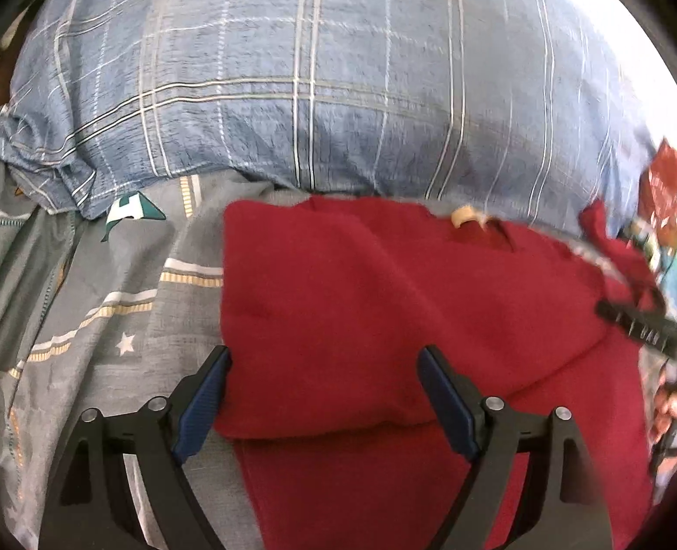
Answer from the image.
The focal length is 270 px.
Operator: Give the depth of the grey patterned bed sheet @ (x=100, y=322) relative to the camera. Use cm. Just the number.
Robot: 11.3
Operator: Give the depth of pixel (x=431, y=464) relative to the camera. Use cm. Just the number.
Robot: 9.5
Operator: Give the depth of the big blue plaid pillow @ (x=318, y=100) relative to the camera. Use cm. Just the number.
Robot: 19.8
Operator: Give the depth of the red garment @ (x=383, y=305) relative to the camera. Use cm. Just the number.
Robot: 13.8
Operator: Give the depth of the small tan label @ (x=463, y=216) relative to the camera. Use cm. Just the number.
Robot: 23.6
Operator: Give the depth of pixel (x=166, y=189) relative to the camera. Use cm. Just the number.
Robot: 18.6
